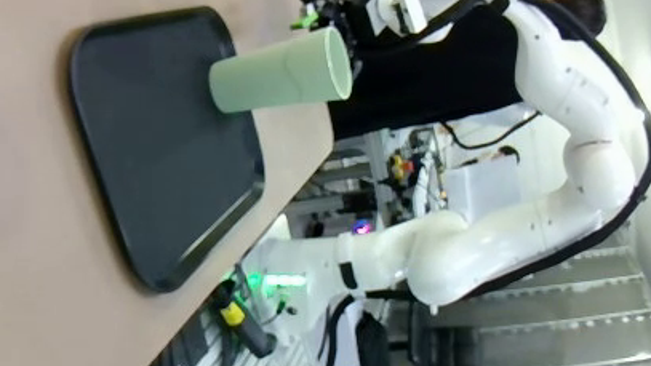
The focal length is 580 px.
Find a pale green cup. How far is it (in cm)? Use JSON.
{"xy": [301, 69], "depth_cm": 64.5}
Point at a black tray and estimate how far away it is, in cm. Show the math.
Pixel: (176, 163)
Opposite edges: (138, 17), (202, 260)
Apparent size = sqrt((202 - 138)**2 + (260 - 17)**2) = 251 px
Physical size ~ 26.5 cm
Depth = focal length * physical size / apparent size = 580 * 26.5 / 251 = 61.2 cm
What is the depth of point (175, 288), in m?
0.558
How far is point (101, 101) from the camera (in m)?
0.504
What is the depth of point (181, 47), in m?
0.646
